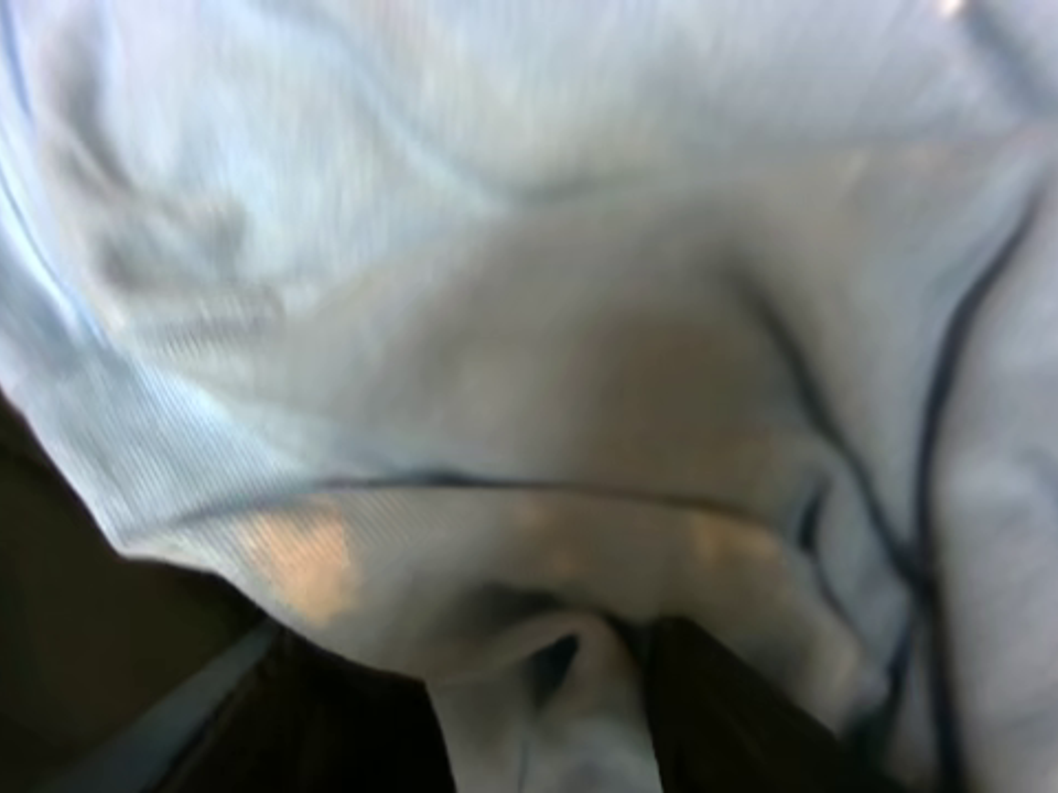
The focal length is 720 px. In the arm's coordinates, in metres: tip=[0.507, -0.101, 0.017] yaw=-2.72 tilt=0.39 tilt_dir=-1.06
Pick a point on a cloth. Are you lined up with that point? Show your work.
Cloth: at (538, 322)
Going straight down, the gripper lands at: (474, 656)
Error right in the image ~ 0.008 m
Error up in the image ~ 0.043 m
Image right, in the arm's axes = (cos(yaw), sin(yaw)) = (cos(-2.72), sin(-2.72)) = (-0.912, -0.409)
Image up, in the arm's axes = (-sin(yaw), cos(yaw)) = (0.409, -0.912)
Move = error right * image right + error up * image up = 0.008 * (-0.912, -0.409) + 0.043 * (0.409, -0.912) = (0.010, -0.042) m
New position = tip + move = (0.507, -0.101) + (0.010, -0.042) = (0.517, -0.143) m
Distance to move = sqrt(0.010**2 + (-0.042)**2) = 0.043 m
Lined up (within 0.02 m)? 0.043 >= 0.02, so no
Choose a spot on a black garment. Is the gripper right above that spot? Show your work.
Black garment: at (38, 639)
Going straight down, the gripper lands at: (474, 656)
Error right in the image ~ -0.068 m
Error up in the image ~ -0.005 m, ignoring height (the point only appears above the landing spot because of the viewpoint)
Image right, in the arm's axes = (cos(yaw), sin(yaw)) = (cos(-2.72), sin(-2.72)) = (-0.912, -0.409)
Image up, in the arm's axes = (-sin(yaw), cos(yaw)) = (0.409, -0.912)
Move = error right * image right + error up * image up = -0.068 * (-0.912, -0.409) + (-0.005) * (0.409, -0.912) = (0.060, 0.032) m
New position = tip + move = (0.507, -0.101) + (0.060, 0.032) = (0.567, -0.069) m
Distance to move = sqrt(0.060**2 + 0.032**2) = 0.068 m
Lined up (within 0.02 m)? 0.068 >= 0.02, so no
